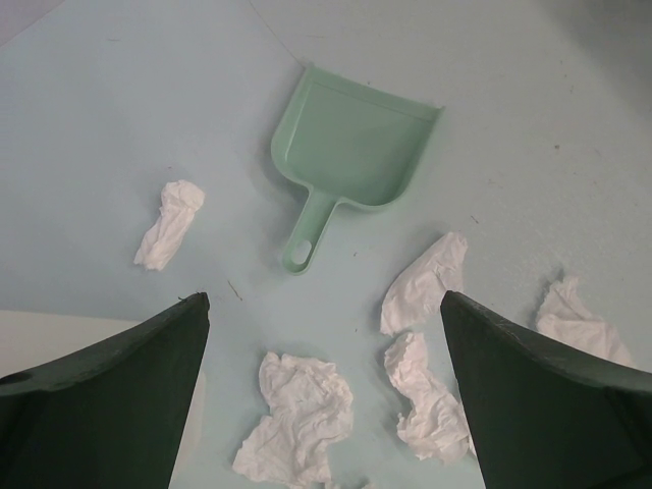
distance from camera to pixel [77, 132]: 420mm
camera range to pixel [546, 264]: 360mm
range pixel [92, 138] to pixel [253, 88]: 181mm
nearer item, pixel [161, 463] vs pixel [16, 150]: pixel [161, 463]
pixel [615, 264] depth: 354mm
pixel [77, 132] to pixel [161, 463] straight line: 426mm
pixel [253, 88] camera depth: 406mm
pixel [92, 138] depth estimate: 418mm
